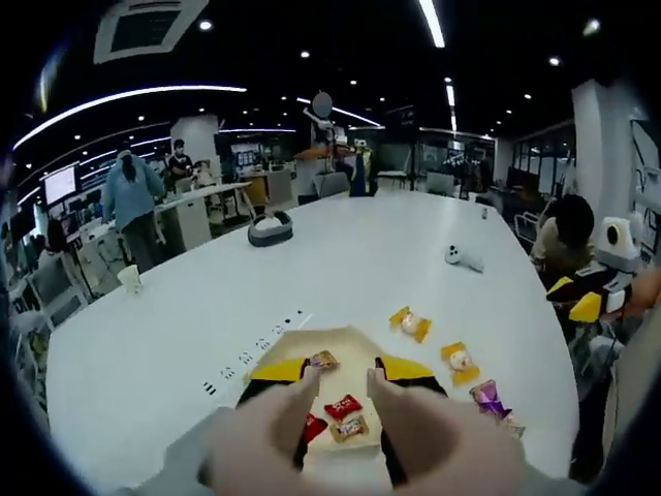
(1) Work out how far the spot at (394, 367) is from the spot at (260, 144). I need it in mm. A rough figure will do.
Solution: Somewhere around 6090 mm.
(2) How distant is the spot at (250, 295) from the spot at (325, 219), in mm? A rough figure will do.
Solution: They're about 592 mm apart.
(3) How far does the spot at (213, 299) sit from the spot at (214, 397), in mm? A rough figure will do.
Solution: Best guess: 265 mm.
(4) Estimate depth: the spot at (213, 299). I need it in mm. A rough figure will do.
Solution: It's about 448 mm away.
(5) Please report the distance between the lens and the spot at (325, 219). I need it in mm. A rough figure will do.
Solution: Estimated at 983 mm.
(6) Looking at this photo, what's the depth of the spot at (380, 398), in mm? A rough figure will do.
Solution: Maybe 81 mm.
(7) Range to the spot at (214, 397), in mm? A rough figure will do.
Solution: The camera is 232 mm from the spot at (214, 397).
(8) Is the spot at (260, 144) further back in the scene than the spot at (394, 367)? Return a boolean.
Solution: True
